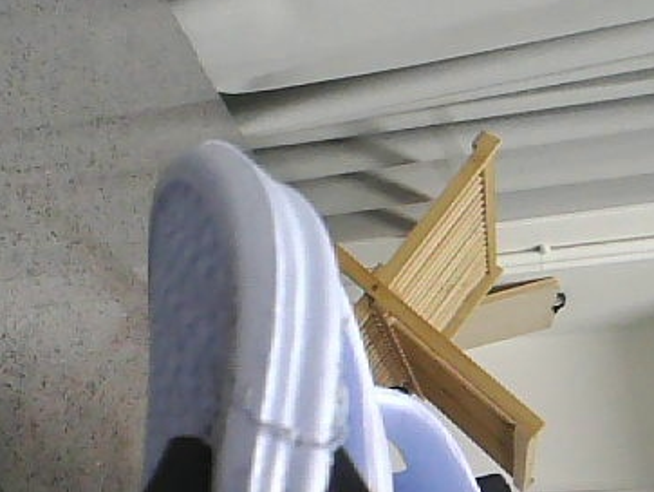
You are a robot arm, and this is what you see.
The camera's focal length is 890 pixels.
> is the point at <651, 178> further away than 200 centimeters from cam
No.
